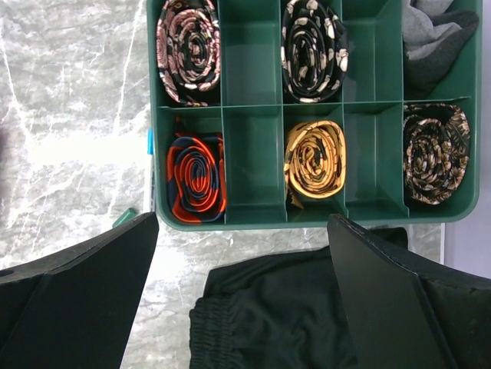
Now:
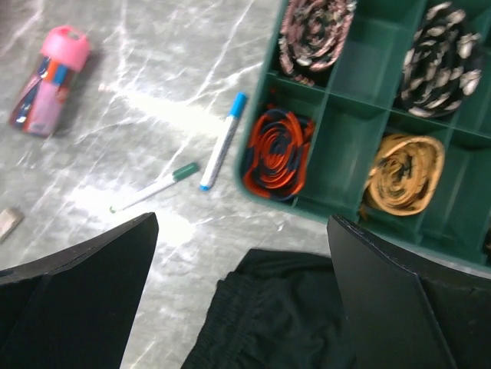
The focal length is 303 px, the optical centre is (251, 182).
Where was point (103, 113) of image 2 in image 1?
[26, 189]
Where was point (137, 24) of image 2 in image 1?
[30, 94]
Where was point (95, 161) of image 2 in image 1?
[34, 238]
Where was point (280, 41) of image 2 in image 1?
[161, 75]
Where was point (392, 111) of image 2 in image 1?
[285, 106]
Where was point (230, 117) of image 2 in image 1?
[149, 154]
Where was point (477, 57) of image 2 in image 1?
[342, 34]
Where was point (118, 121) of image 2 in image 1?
[43, 192]
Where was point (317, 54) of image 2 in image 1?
[204, 73]
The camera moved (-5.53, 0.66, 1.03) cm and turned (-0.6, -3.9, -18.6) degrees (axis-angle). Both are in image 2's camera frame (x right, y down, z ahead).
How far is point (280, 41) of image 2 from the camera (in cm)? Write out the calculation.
Same point in image 1: (161, 75)
Lens distortion: small
Without the rotation = (161, 75) rotated by (0.6, 3.9, 18.6) degrees = (221, 53)
Parallax in x = 221 - 280 = -59 px
Pixels from centre = 221 - 251 = -30 px
Depth = (focal length · move right - pixels from centre · move ahead) / parallax = (303 · (-5.53) - (-30) · 1.03) / (-59) = (-1675.59 - (-30.9)) / (-59) = -1644.69 / (-59) = 27.9 cm
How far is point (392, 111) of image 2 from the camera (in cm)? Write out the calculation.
Same point in image 1: (285, 106)
Lens distortion: small
Without the rotation = (285, 106) rotated by (0.6, 3.9, 18.6) degrees = (329, 120)
Parallax in x = 329 - 392 = -63 px
Pixels from centre = 329 - 251 = 78 px
Depth = (focal length · move right - pixels from centre · move ahead) / parallax = (303 · (-5.53) - 78 · 1.03) / (-63) = (-1675.59 - 80.34) / (-63) = -1755.93 / (-63) = 27.9 cm
